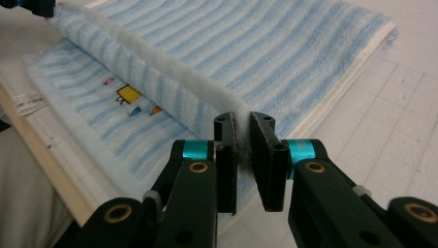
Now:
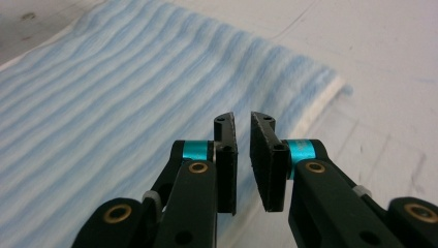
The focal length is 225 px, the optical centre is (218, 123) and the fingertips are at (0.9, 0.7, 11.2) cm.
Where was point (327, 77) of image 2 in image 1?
[376, 27]
